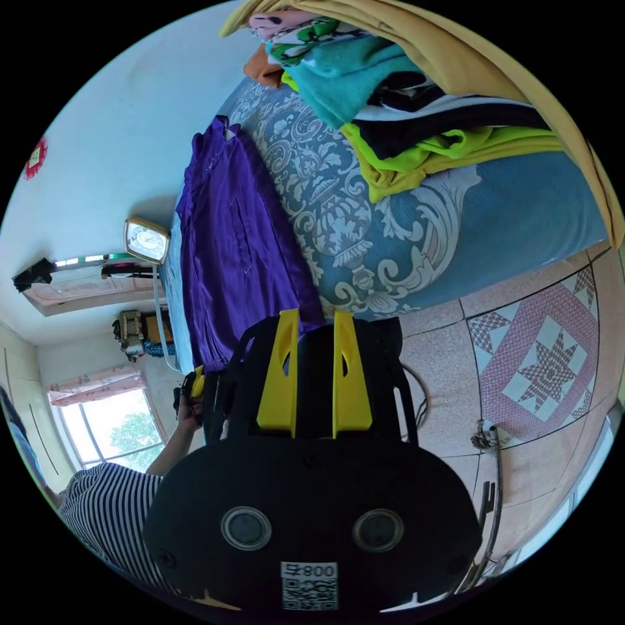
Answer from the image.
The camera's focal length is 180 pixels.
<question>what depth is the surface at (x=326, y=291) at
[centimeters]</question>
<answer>About 24.5 cm from the camera.</answer>
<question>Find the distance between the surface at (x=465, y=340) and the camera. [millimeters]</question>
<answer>652 mm, roughly.</answer>
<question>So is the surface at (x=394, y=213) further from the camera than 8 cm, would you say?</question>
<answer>yes</answer>
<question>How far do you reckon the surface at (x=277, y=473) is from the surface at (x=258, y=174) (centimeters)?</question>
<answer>That's roughly 42.7 cm.</answer>
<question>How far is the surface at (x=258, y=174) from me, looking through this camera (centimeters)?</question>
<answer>Roughly 28.8 cm.</answer>
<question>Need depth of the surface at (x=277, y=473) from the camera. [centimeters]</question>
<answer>Its depth is about 4.0 cm.</answer>
